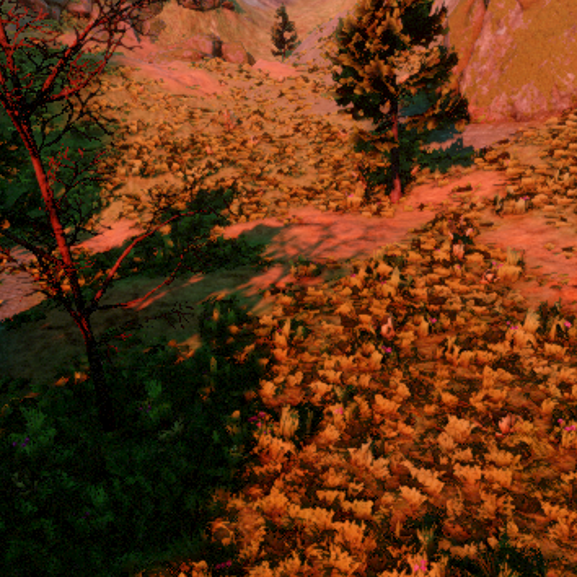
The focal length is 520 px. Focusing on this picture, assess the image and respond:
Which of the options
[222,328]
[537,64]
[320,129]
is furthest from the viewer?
[320,129]

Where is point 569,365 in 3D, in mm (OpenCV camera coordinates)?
(3529, 999, 6727)

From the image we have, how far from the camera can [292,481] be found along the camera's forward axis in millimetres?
5362

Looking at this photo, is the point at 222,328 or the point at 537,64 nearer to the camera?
the point at 222,328

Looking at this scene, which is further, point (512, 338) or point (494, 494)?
point (512, 338)

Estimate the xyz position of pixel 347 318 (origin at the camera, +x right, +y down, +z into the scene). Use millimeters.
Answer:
(918, 498, 8271)

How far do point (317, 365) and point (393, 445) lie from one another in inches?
64.9

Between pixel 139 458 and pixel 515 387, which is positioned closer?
pixel 139 458

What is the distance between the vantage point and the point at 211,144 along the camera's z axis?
710 inches

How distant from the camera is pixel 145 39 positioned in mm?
34046

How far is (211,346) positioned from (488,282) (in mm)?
4911

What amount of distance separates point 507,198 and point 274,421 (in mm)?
8439

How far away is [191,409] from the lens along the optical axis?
634cm

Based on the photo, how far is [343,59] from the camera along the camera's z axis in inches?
501

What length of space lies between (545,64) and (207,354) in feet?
41.8

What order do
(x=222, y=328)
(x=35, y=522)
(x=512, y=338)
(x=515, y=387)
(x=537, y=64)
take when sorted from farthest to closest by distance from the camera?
(x=537, y=64), (x=222, y=328), (x=512, y=338), (x=515, y=387), (x=35, y=522)

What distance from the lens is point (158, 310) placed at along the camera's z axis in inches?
367

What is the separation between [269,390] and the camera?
653 cm

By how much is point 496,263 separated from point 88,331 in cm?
710

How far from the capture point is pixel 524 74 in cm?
1492

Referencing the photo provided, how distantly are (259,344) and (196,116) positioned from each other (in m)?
14.4

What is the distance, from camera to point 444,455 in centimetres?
546

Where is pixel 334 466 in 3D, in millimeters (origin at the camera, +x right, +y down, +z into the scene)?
(493, 1949, 5584)
